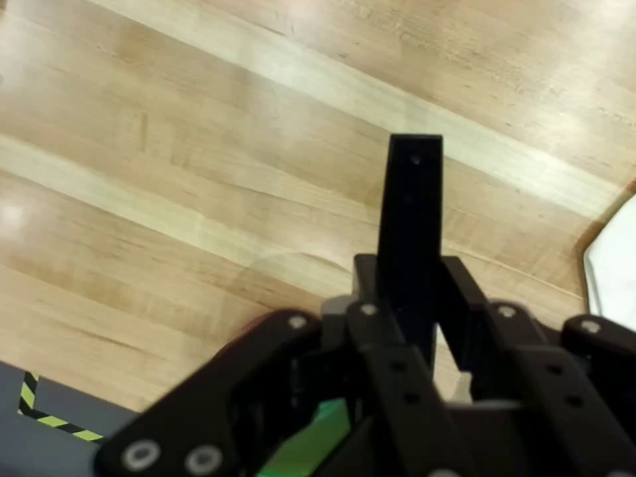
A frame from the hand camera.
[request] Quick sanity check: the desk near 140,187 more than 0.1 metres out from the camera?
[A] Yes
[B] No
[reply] [A] Yes
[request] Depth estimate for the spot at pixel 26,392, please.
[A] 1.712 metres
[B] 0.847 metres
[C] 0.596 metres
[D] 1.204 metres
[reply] [A] 1.712 metres
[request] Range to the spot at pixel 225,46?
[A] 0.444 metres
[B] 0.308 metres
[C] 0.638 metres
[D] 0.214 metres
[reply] [B] 0.308 metres
